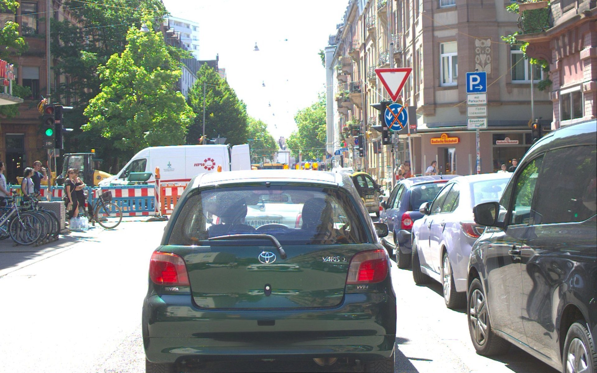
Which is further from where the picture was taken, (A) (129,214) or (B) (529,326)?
(A) (129,214)

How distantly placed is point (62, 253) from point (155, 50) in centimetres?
3368

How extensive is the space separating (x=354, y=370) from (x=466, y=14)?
4252 cm

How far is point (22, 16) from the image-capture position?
65.6 m

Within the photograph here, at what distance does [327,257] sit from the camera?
657 cm

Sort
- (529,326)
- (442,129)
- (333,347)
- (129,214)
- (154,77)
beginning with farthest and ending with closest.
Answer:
(154,77)
(442,129)
(129,214)
(529,326)
(333,347)

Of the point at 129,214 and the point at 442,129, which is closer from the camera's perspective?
the point at 129,214

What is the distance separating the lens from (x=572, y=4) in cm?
2396

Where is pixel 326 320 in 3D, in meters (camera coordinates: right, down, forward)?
(0.18, 0.83, 6.49)

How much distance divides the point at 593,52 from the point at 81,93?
4048 centimetres

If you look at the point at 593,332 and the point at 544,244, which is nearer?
the point at 593,332

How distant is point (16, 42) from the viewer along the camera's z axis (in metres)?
54.8

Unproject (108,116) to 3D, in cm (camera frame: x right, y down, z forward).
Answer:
(-930, -324, 5257)

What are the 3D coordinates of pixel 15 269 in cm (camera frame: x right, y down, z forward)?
(-480, 147, 1817)

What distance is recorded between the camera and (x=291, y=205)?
29.4 feet

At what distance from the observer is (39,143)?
6050cm

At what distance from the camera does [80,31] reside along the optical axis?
58.4 m

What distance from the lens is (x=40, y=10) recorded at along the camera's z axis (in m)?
60.8

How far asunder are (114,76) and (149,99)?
2.11 m

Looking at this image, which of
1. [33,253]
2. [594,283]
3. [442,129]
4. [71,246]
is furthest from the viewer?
[442,129]

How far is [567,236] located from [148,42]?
4928cm

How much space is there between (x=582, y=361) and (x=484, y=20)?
140 ft

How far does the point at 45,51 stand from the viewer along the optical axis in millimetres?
59592
